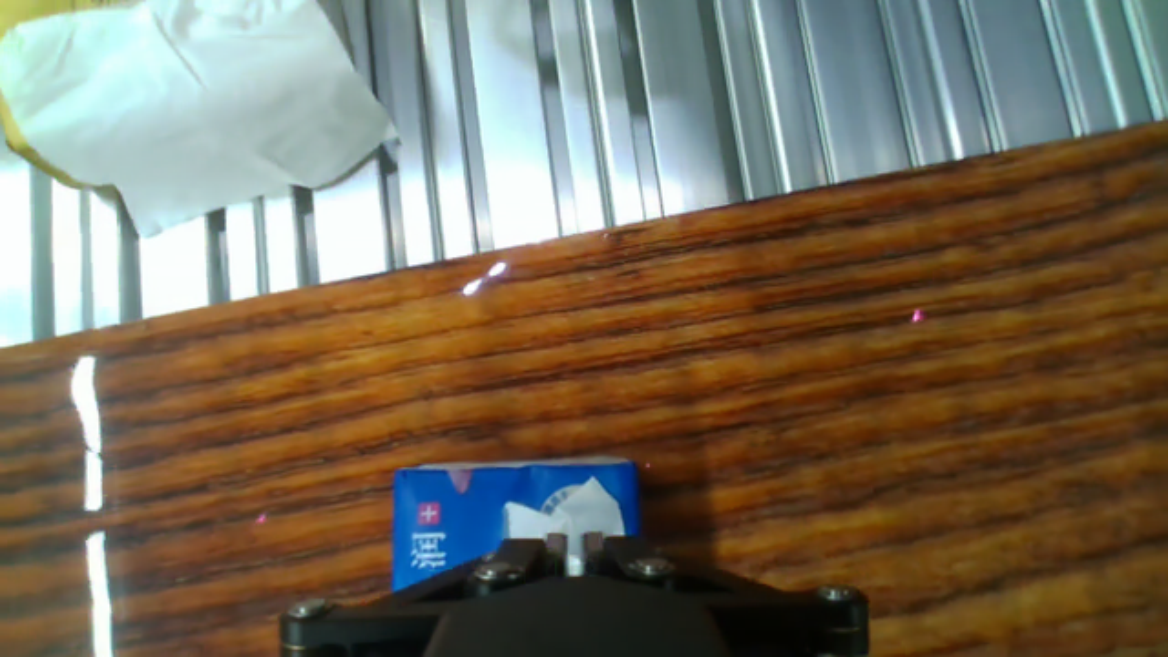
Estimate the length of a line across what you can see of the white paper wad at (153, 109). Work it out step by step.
Actual size ≈ 13.0 cm
Edges: (30, 145), (346, 54)
Size in pixels = √((346 - 30)² + (145 - 54)²) = 329 px
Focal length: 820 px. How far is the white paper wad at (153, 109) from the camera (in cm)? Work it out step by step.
Distance from the camera = focal length × actual size / size in pixels = 820 × 13.0 / 329 = 32.4 cm
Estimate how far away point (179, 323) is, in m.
0.368
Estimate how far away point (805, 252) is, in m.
0.373
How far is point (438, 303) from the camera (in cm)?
36.9
